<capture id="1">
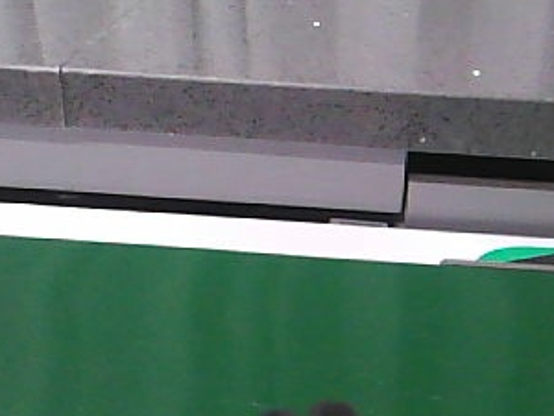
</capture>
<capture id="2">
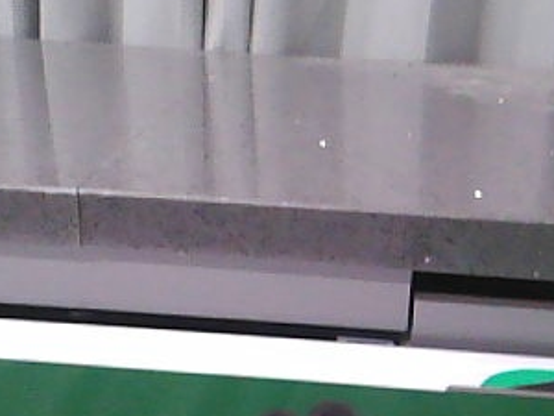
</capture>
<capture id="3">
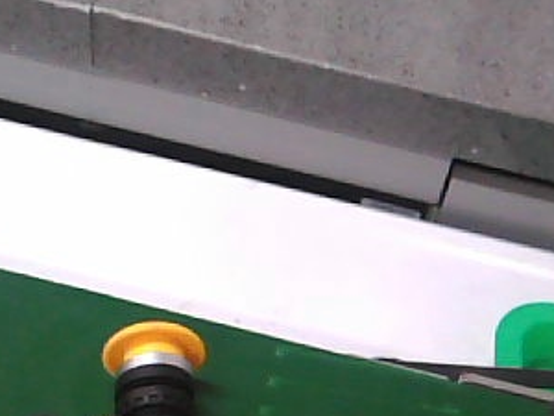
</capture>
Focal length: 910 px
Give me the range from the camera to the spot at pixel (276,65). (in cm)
51.4
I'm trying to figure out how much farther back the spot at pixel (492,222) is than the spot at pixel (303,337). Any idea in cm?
8.1
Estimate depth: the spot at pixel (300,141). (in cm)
54.2
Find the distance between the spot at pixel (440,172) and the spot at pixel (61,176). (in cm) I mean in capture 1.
25.2
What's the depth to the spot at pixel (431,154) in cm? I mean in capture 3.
53.5
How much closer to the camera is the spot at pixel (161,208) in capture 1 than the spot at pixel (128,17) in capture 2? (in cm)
54.9
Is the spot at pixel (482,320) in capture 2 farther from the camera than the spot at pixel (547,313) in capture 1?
yep
